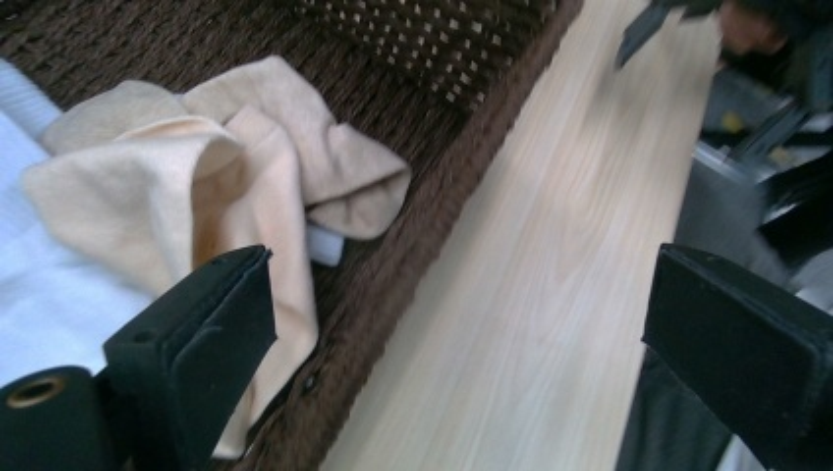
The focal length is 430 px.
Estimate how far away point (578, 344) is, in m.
0.26
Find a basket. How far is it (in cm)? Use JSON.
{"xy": [423, 67], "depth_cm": 25.9}
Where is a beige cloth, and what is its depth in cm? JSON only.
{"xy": [185, 181], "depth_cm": 14.6}
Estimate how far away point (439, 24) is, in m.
0.23
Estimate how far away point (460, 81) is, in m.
0.25
